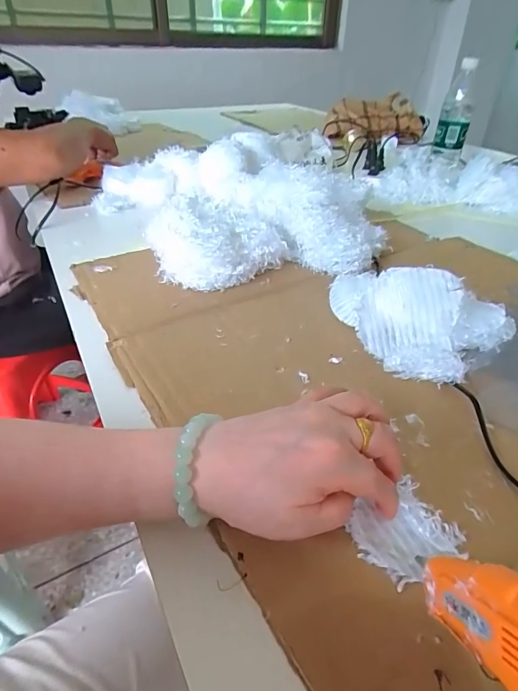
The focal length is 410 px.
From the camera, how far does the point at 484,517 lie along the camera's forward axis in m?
0.267

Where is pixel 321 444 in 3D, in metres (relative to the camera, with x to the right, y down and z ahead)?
(0.034, 0.053, 0.221)

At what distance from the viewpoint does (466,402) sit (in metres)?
0.346

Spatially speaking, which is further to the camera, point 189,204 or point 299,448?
point 189,204

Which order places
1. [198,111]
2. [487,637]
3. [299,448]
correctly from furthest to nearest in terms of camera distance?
[198,111] > [299,448] > [487,637]

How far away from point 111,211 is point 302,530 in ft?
2.233

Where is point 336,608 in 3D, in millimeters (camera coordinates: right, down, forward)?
(42, 141, 220)

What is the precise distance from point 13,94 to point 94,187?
0.833m

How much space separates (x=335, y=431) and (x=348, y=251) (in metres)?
0.350

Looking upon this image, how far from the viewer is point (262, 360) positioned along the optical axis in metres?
0.398

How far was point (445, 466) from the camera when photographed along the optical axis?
0.988 ft

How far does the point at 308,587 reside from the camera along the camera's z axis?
227 millimetres

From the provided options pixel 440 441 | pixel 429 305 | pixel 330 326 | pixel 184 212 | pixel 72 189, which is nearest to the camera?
pixel 440 441

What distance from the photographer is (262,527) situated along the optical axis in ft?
0.708

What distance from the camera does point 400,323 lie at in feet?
1.328

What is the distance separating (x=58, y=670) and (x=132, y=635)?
0.208ft

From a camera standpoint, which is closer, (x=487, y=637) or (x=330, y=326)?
(x=487, y=637)

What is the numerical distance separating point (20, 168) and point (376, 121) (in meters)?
1.053

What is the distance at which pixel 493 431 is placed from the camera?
1.069 feet

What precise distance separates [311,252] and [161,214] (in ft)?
0.669

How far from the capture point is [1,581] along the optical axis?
0.763 meters

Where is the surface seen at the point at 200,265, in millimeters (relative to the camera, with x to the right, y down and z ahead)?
(-70, -97, 494)

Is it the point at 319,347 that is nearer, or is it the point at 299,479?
the point at 299,479
